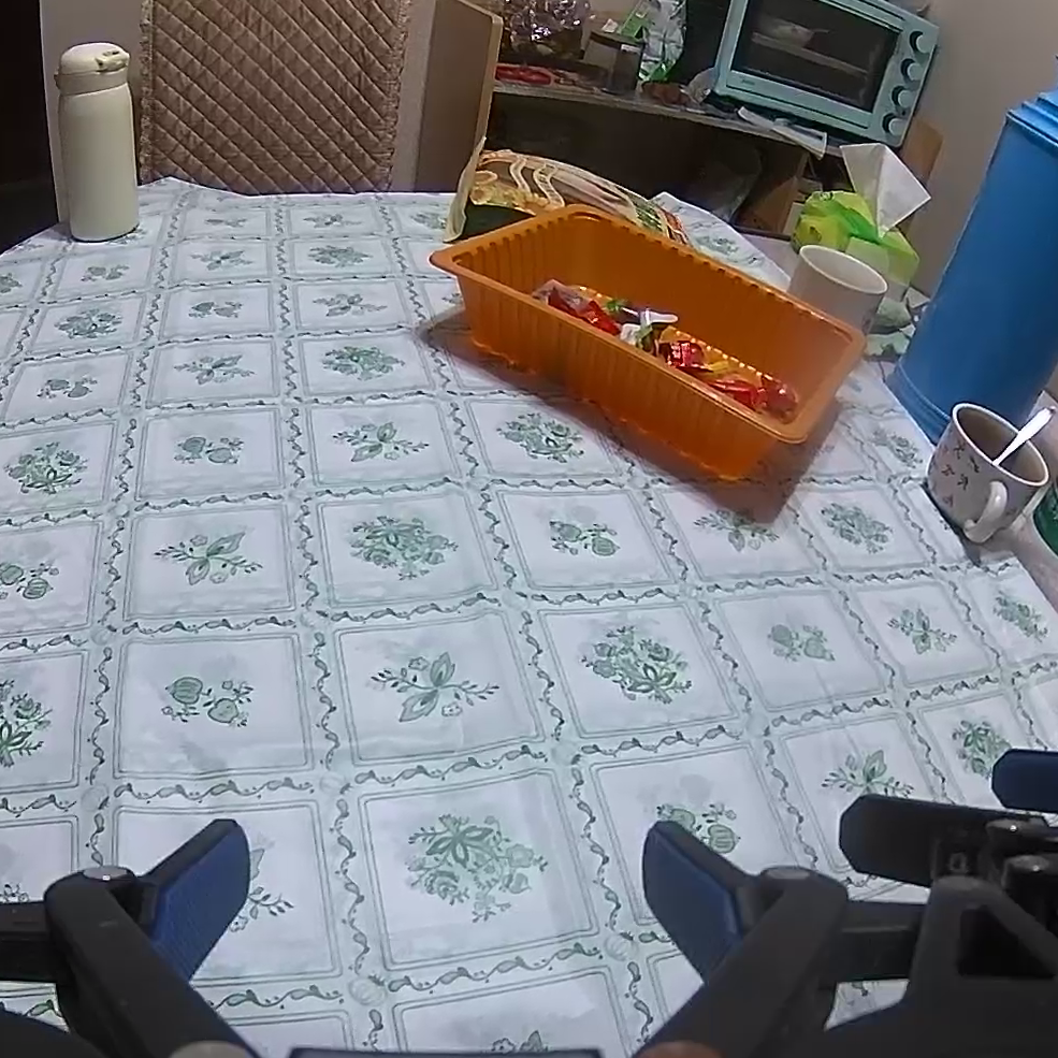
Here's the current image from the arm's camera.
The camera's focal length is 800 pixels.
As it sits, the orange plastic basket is 63 mm tall.
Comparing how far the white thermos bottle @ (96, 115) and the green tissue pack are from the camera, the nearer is the white thermos bottle.
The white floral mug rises 65 mm from the work surface.
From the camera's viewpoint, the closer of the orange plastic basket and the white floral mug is the white floral mug.
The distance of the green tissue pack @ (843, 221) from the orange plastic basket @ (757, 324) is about 298 mm.
